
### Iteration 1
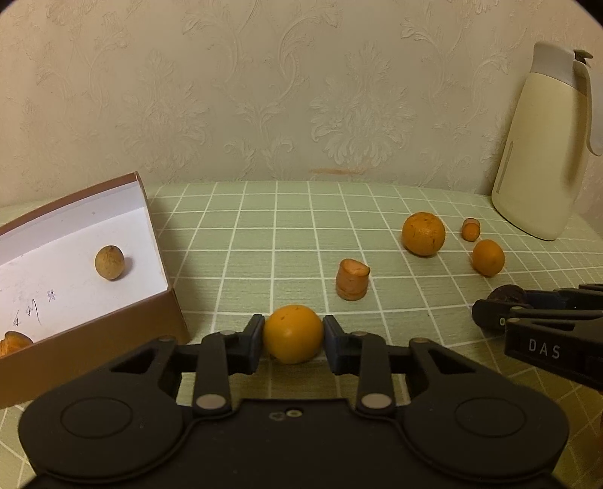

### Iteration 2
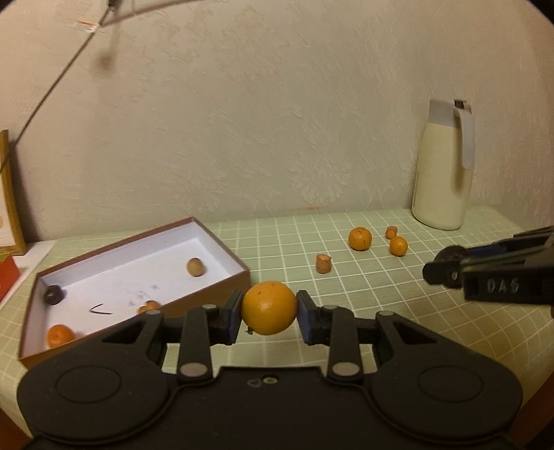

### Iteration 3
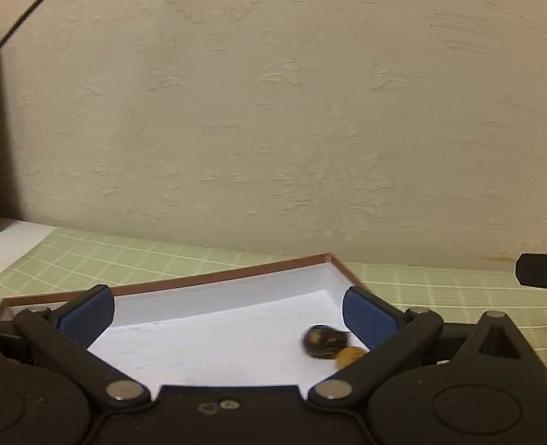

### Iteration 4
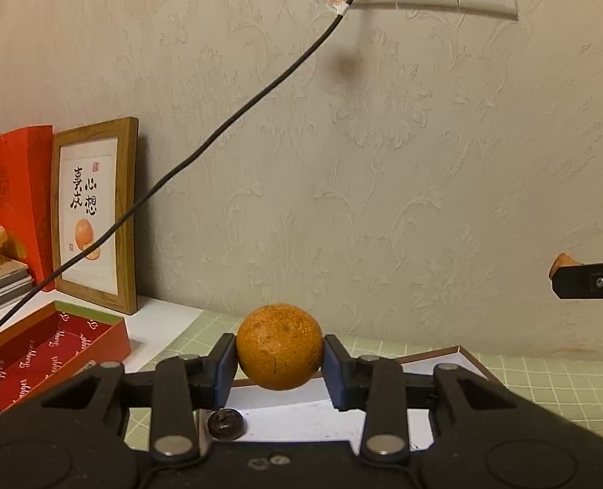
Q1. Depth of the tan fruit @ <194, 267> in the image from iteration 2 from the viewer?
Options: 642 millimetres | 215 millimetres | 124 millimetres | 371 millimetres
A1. 371 millimetres

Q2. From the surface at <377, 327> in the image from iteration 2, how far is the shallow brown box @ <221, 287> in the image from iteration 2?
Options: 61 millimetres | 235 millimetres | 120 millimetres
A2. 235 millimetres

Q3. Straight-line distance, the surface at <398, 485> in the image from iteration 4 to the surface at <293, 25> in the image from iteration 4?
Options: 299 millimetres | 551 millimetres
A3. 551 millimetres

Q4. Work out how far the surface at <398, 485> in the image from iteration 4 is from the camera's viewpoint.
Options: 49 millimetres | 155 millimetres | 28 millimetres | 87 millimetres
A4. 49 millimetres

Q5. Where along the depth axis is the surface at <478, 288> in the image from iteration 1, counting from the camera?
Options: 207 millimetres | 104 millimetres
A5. 207 millimetres

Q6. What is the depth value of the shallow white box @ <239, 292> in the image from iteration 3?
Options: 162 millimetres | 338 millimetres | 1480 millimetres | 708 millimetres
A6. 338 millimetres

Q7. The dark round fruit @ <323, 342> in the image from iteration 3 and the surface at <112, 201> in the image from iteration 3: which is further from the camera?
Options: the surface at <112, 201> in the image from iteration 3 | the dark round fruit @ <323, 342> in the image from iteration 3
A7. the surface at <112, 201> in the image from iteration 3

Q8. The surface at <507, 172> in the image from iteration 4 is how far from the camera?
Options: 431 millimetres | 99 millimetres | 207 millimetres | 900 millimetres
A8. 431 millimetres

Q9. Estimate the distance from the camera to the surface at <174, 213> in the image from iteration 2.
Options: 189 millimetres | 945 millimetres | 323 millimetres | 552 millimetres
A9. 552 millimetres

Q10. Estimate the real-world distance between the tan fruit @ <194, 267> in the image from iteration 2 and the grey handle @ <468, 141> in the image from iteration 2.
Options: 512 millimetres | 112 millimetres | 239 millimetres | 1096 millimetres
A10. 512 millimetres

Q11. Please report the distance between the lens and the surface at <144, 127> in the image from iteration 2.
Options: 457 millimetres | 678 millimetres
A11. 457 millimetres

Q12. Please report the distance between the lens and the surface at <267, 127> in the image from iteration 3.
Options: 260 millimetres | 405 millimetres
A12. 405 millimetres

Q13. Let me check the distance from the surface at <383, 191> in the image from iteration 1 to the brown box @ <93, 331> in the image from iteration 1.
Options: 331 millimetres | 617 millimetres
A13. 331 millimetres

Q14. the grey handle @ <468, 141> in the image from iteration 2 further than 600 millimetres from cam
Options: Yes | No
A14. No

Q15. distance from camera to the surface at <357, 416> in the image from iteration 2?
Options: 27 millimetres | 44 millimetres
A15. 44 millimetres

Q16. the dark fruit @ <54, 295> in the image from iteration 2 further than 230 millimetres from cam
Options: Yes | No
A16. Yes

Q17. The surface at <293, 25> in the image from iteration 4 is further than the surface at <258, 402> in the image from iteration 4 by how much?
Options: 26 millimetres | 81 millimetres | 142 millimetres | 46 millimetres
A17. 81 millimetres

